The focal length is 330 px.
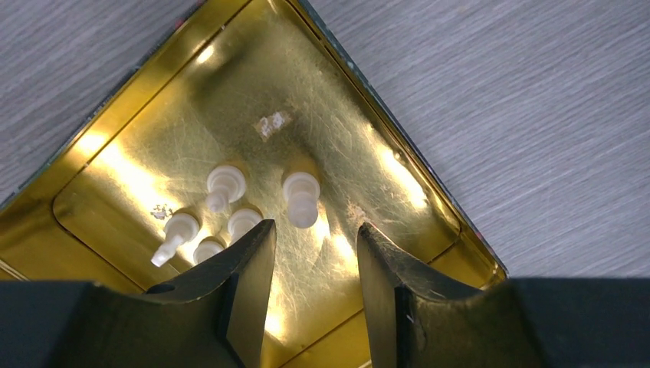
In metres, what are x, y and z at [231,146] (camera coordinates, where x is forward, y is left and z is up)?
(0.172, 0.046, 0.021)

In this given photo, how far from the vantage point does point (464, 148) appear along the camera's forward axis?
182 millimetres

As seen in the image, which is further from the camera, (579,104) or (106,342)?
(579,104)

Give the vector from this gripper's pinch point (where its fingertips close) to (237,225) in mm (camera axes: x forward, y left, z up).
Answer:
(31, 42, -2)

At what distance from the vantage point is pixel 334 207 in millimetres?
186

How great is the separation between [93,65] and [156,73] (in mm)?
34

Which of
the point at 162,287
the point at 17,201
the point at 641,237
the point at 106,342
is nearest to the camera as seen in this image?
the point at 106,342

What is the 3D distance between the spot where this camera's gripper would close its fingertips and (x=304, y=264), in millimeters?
55

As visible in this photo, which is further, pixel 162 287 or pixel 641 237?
pixel 641 237

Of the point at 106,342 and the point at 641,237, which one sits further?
the point at 641,237

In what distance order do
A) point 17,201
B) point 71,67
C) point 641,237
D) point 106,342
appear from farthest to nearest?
point 641,237 > point 71,67 > point 17,201 > point 106,342

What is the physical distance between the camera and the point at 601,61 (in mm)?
170

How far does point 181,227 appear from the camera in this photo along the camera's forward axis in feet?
0.58

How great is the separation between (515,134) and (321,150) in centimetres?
10.7

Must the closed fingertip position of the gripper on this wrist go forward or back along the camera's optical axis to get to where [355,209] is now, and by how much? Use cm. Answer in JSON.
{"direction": "forward", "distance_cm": 3.7}

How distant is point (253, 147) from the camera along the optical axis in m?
0.17

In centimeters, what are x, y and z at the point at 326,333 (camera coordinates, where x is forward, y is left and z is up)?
(21.6, -0.3, -9.5)

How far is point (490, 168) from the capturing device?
0.19m

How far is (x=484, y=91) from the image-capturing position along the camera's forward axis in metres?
0.17

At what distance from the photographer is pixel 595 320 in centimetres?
3.1

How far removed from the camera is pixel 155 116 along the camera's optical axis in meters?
0.17

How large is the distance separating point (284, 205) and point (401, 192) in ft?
0.21

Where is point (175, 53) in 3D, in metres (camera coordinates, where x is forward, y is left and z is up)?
(0.152, 0.067, 0.062)

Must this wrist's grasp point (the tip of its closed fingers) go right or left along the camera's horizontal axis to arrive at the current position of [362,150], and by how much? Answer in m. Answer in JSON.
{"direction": "right", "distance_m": 0.025}

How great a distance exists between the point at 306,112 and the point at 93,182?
119mm

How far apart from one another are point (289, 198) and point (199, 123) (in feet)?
0.20

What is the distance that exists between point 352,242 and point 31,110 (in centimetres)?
18.1
